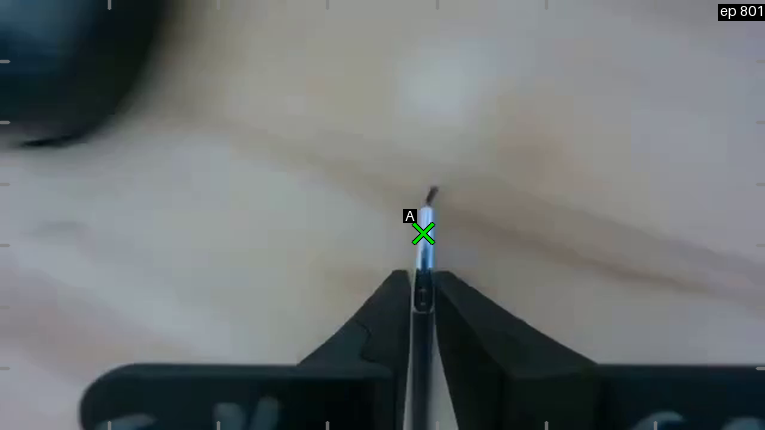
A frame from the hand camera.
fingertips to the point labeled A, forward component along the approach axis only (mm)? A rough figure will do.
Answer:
13mm
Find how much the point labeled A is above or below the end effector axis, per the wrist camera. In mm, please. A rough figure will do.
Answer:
up by 9mm
